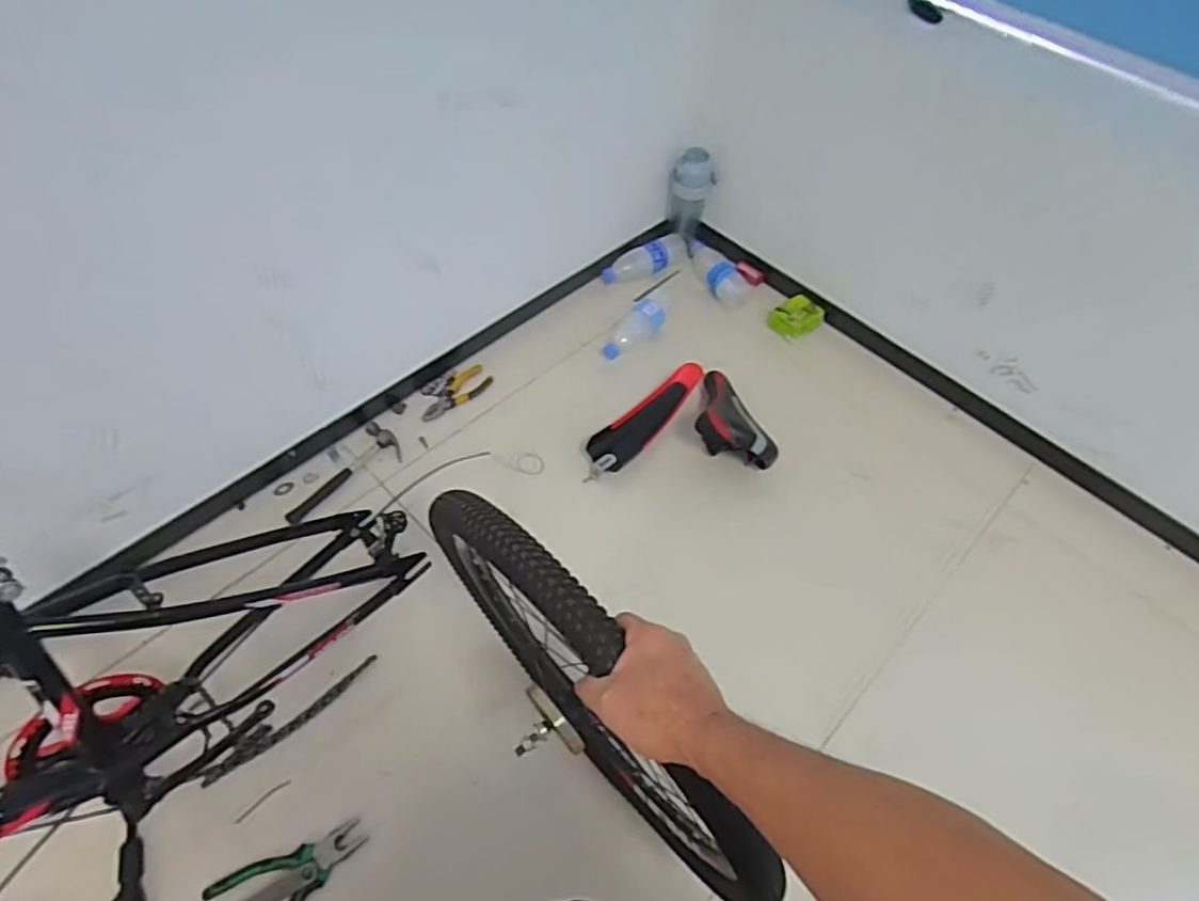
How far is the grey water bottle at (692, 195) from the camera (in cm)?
150.5
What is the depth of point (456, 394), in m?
1.292
